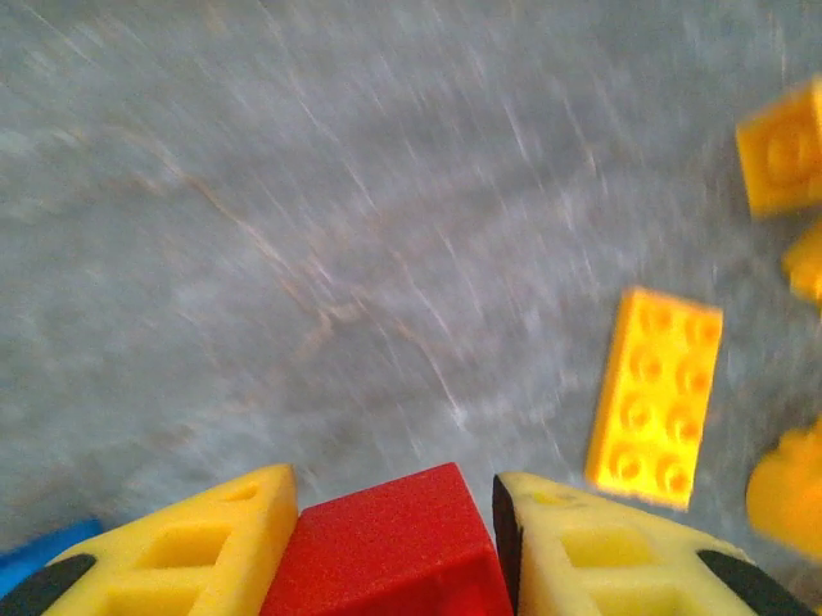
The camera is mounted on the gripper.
Does nudging the red lego at x=398, y=548 on its right side, as the camera sees it, move it farther or closer, relative to the yellow lego at x=644, y=449?
A: closer
B: farther
B

To nest the red lego at x=398, y=548 onto the yellow lego at x=644, y=449, which horizontal direction must the red lego at x=398, y=548 move as the camera sees it: right or left?
A: right
B: left
A

Does the red lego at x=398, y=548 fail to be nearer the lens than the yellow lego at x=644, y=449?
A: no
B: yes
A

Starting at the camera, which would the arm touch after the longer straight move, the red lego at x=398, y=548 or the yellow lego at x=644, y=449?
A: the yellow lego
B: the red lego
A

